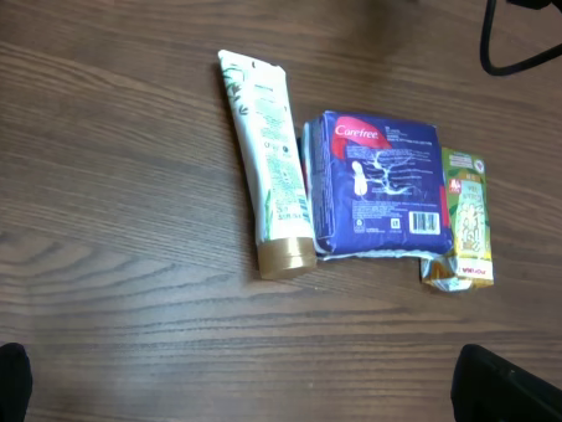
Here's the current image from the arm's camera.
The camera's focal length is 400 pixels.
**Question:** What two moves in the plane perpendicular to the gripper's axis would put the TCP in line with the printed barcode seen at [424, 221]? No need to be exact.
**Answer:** 17 cm right and 8 cm down.

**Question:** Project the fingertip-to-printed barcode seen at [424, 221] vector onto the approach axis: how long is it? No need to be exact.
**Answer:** 25 cm.

